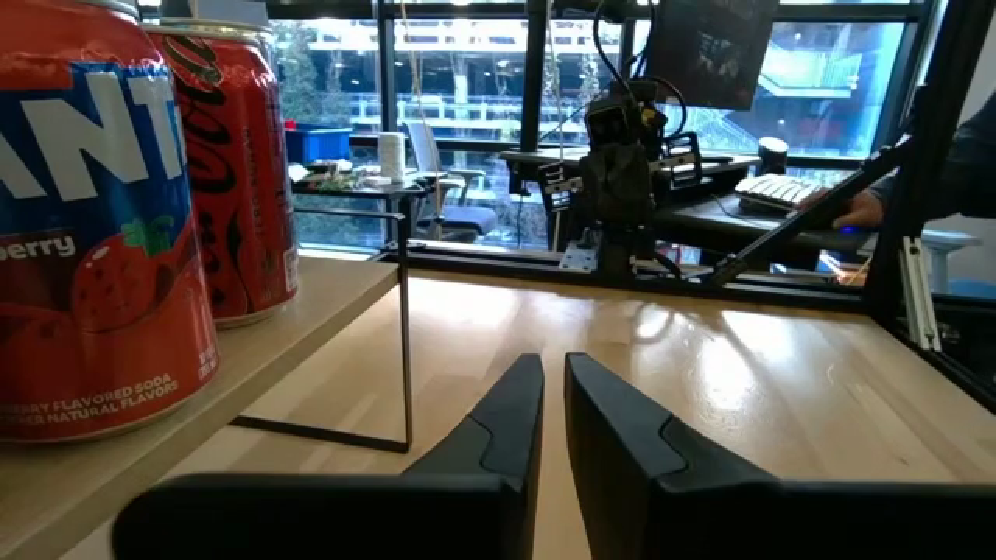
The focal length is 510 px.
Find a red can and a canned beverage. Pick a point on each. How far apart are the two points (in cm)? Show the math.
Red can: at (223, 75), depth ≈ 19.5 cm
Canned beverage: at (109, 355), depth ≈ 13.8 cm
Offset in the image plane ≈ 10.1 cm
Depth offset = 19.5 − 13.8 = 5.7 cm
Distance = √(offset in the image plane² + depth offset²) = √(10.1² + 5.7²) = 11.6 cm
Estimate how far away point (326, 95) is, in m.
3.227
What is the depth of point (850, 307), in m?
0.698
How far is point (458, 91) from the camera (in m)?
3.225
